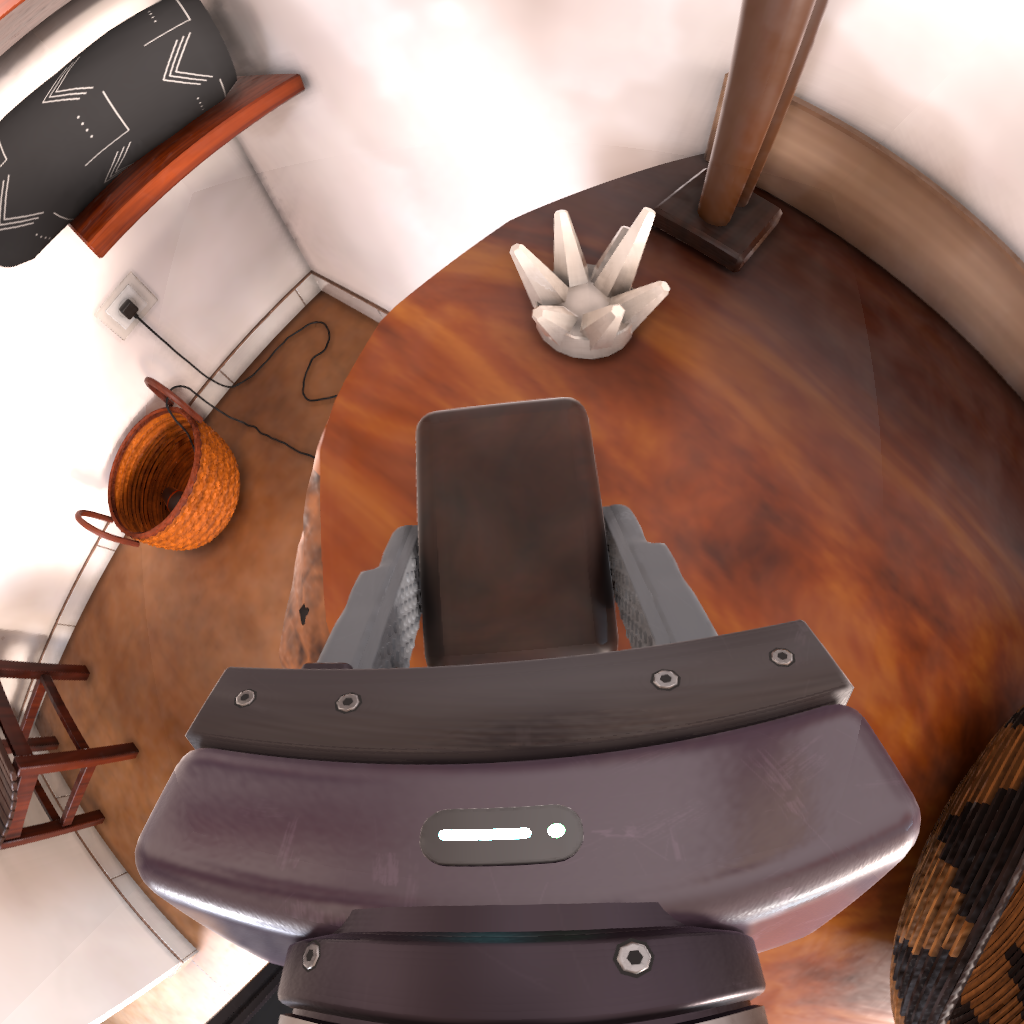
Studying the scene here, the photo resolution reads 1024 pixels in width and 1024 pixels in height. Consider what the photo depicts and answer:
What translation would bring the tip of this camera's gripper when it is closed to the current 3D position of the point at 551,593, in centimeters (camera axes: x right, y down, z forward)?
(1.1, 1.4, -2.8)

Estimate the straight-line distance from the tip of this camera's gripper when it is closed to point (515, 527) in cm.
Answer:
2.3

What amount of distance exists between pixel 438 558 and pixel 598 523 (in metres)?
0.050

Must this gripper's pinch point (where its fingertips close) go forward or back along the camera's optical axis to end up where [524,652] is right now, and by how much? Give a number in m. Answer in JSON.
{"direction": "back", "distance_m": 0.032}

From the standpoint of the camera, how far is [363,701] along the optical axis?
69 millimetres

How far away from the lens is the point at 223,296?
1.012 m

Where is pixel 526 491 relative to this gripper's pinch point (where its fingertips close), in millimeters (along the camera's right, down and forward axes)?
(4, -16, -19)

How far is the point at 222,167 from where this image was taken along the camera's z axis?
29.51 inches

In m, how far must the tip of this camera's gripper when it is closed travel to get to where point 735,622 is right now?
0.131

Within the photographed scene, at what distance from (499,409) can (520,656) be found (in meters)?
0.079

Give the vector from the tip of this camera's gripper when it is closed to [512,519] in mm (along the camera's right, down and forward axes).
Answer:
(0, -8, -21)

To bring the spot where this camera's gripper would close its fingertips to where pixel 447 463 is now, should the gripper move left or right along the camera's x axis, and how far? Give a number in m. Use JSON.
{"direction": "left", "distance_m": 0.021}

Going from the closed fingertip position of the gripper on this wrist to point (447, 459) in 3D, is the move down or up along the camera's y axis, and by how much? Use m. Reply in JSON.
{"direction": "up", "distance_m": 0.027}

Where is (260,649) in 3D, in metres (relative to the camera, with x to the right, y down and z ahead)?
(-0.617, 0.337, 1.014)

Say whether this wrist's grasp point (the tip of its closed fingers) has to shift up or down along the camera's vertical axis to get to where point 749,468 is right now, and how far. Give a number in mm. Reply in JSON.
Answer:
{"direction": "up", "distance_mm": 34}

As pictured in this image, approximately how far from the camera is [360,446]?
0.252 meters

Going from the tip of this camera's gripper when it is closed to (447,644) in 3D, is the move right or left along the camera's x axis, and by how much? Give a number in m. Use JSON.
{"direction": "left", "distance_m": 0.019}

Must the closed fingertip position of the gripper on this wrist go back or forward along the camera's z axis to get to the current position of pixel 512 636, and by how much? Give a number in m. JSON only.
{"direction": "back", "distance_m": 0.031}

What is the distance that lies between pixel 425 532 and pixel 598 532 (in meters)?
0.053

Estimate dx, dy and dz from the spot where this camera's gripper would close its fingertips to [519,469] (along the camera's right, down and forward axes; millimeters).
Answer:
(2, -23, -17)
